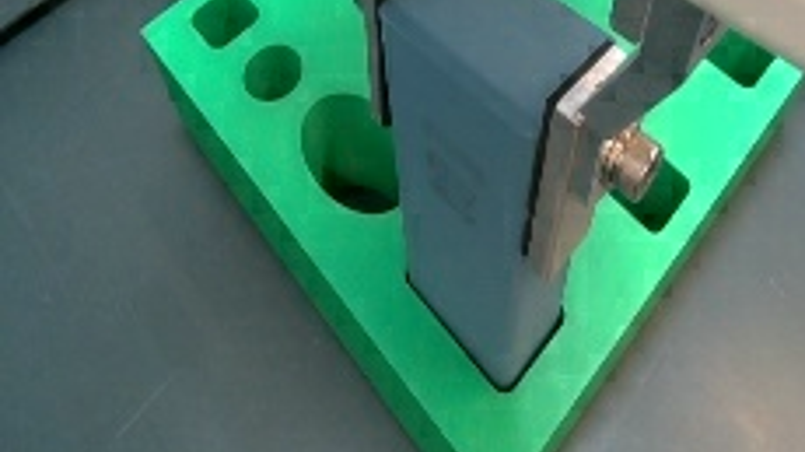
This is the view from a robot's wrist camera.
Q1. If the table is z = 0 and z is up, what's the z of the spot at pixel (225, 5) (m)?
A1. 0.047 metres

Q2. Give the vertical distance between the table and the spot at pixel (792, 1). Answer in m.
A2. 0.185 metres

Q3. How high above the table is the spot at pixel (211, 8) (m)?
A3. 0.049 metres

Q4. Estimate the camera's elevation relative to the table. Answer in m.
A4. 0.227 metres

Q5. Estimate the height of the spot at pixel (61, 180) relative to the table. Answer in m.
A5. 0.000 metres

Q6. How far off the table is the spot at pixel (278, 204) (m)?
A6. 0.050 metres

